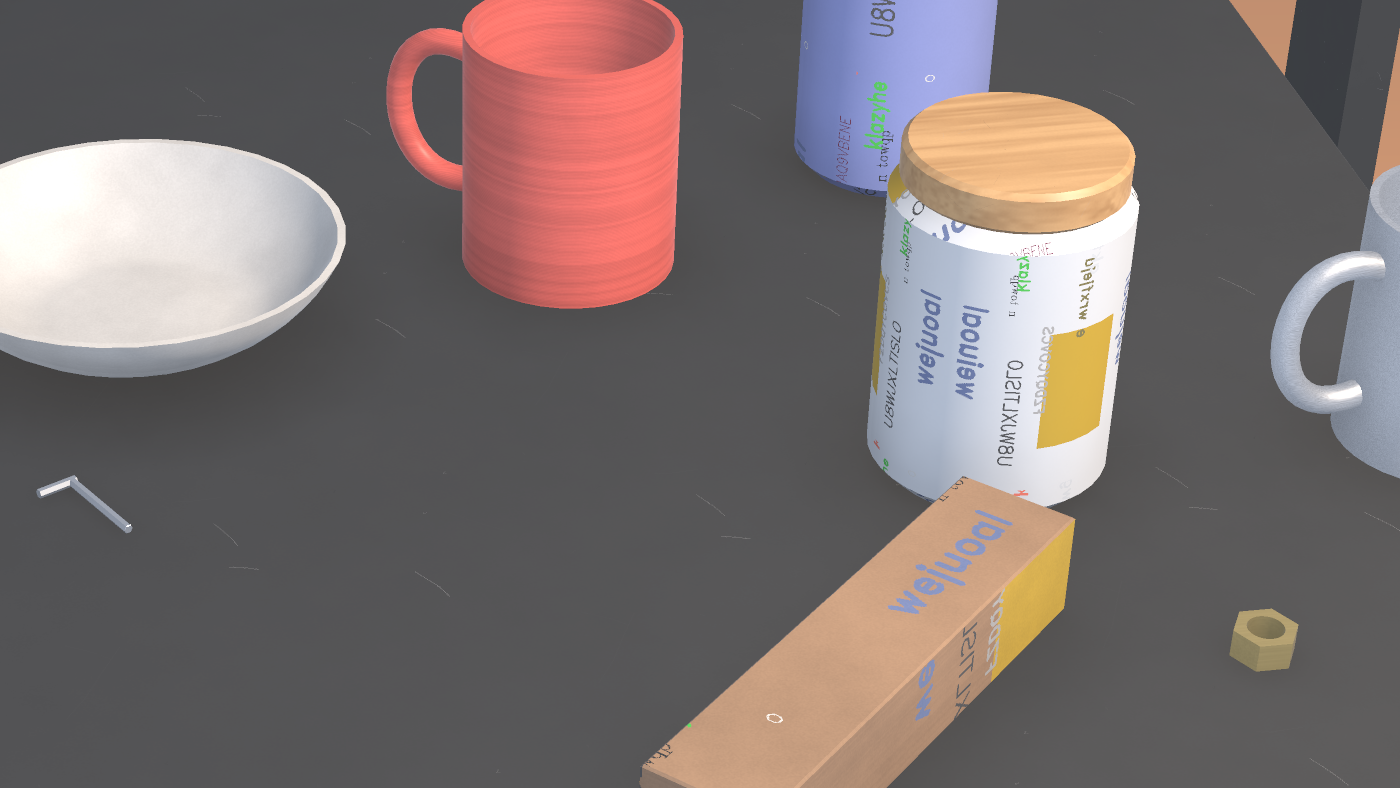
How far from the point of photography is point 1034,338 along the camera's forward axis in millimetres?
1019

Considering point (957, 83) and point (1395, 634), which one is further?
point (957, 83)

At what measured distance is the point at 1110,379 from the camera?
1.053 meters

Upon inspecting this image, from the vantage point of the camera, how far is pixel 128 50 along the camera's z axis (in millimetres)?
1342

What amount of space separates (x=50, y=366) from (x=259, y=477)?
0.089 m

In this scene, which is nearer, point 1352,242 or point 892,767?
point 892,767

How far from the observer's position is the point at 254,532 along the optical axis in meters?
1.036

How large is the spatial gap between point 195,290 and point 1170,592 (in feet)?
1.263

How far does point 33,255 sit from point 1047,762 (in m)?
0.451

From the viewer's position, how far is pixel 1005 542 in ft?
3.227

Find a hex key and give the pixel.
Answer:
(88, 497)

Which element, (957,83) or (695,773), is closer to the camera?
(695,773)

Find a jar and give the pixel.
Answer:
[1002, 297]

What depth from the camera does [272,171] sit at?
1.182 meters

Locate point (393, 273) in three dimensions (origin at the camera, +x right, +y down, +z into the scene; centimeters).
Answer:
(-11.7, -4.6, 118.7)

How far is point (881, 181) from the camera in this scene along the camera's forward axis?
124.5 cm

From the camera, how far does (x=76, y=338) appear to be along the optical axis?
3.704 ft

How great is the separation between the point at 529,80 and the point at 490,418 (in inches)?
4.91

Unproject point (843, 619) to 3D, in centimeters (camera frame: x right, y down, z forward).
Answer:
(4.4, 6.9, 94.5)
